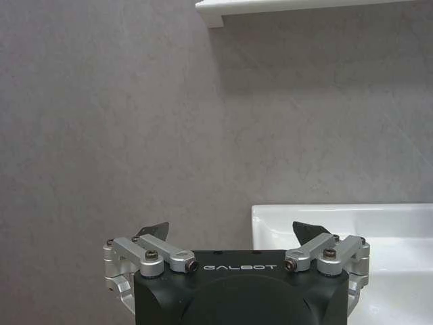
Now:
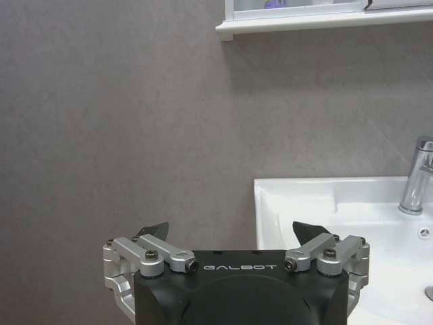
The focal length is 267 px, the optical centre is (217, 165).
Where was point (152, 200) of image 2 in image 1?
[126, 227]
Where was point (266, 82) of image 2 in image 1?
[267, 82]
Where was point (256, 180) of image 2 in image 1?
[254, 207]
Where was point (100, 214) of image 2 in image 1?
[63, 243]
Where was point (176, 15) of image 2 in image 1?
out of view
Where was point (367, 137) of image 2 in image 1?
[398, 154]
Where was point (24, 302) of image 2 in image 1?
out of view
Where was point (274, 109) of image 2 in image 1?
[277, 117]
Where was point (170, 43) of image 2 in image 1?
[142, 31]
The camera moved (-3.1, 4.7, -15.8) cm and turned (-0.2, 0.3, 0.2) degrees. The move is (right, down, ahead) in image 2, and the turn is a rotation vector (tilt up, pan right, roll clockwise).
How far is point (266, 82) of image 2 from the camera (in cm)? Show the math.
Same point in image 1: (267, 82)
Lens distortion: small
With the camera's turn undone = (267, 82) rotated by (0.2, -0.3, -0.2) degrees = (265, 81)
Parallax in x = 265 - 266 = -1 px, too small to triangulate
Estimated depth ~ 67.5 cm
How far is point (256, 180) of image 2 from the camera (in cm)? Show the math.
Same point in image 1: (254, 207)
Lens distortion: small
With the camera's turn undone = (254, 207) rotated by (0.2, -0.3, -0.2) degrees = (253, 206)
Parallax in y = 206 - 180 = 26 px
Pixels from centre = 206 - 165 = 41 px
Depth = (focal length * move down - pixels from centre * move ahead) / parallax = (267 * 4.7 - 41 * (-15.8)) / 26 = (1254.9 - (-647.8)) / 26 = 1902.7 / 26 = 73.2 cm
